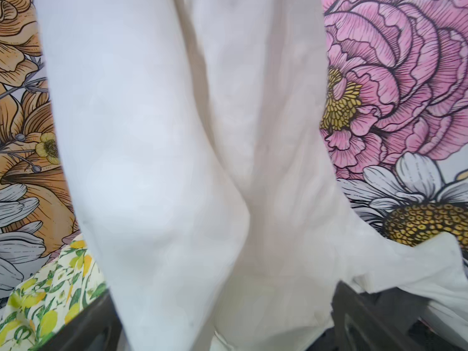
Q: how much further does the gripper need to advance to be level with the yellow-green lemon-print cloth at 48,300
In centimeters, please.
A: 11.6 centimeters.
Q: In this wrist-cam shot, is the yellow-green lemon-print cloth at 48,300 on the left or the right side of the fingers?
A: Left.
